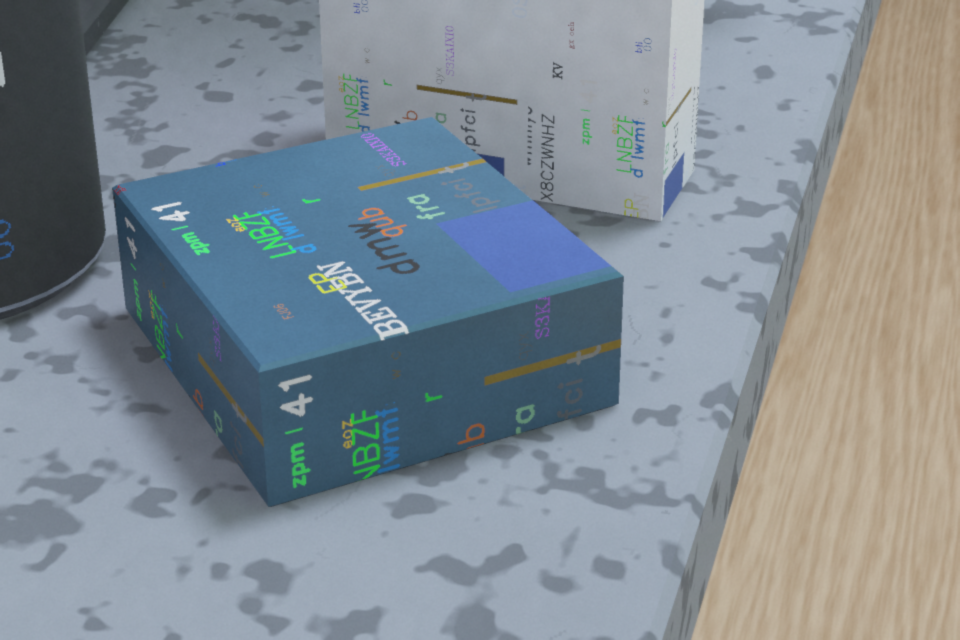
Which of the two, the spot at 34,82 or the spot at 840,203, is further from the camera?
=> It's the spot at 840,203.
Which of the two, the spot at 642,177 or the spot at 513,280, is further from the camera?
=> It's the spot at 642,177.
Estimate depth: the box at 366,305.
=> I'd say 33 centimetres.
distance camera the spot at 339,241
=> Somewhere near 35 centimetres.
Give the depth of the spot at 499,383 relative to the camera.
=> Roughly 34 centimetres from the viewpoint.
